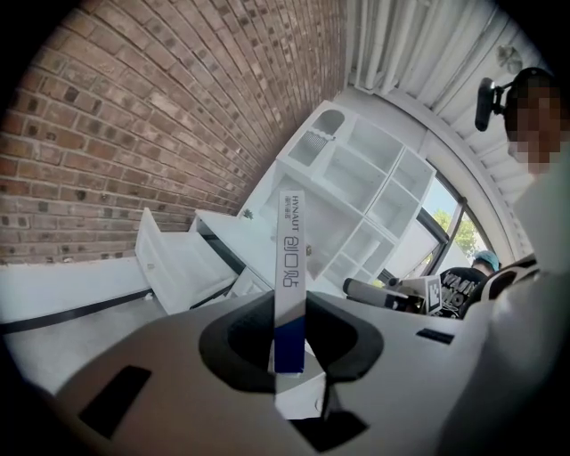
The box at column 289, row 277 or pixel column 407, row 223, which one's closer? the box at column 289, row 277
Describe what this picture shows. A gripper holds a slim white and blue box in a room with a brick wall and white shelving, while people are visible on the right.
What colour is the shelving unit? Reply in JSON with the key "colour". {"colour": "white"}
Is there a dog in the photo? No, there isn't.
If I'm looking through this camera, how far away is pixel column 362, row 294? Use cm. approx. 16.4 cm
Pixel column 346, row 302: more than 6 cm from the lens or not? yes
Can you tell how far pixel column 300, row 186 is from the camera? Use cm. approx. 111.7 cm
